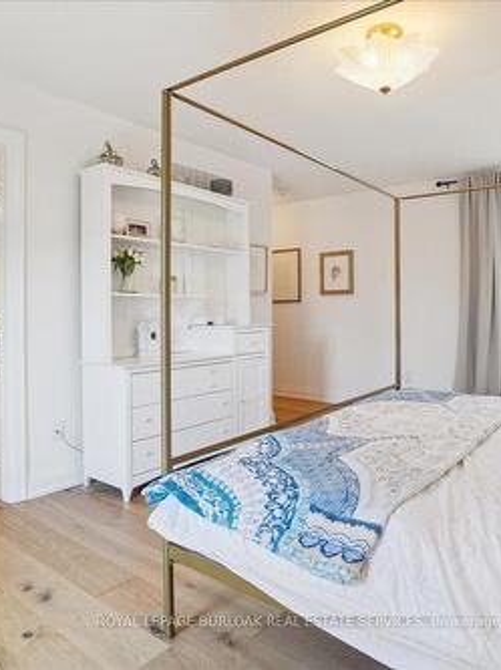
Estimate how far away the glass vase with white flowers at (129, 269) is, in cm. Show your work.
Opposite edges: (127, 248), (127, 292)
Physical size ~ 30.6 cm
Size in pixels = 292 - 248 = 44 px
Focal length ~ 490 px
Distance = focal length * physical size / size in pixels = 490 * 30.6 / 44 = 340.8 cm
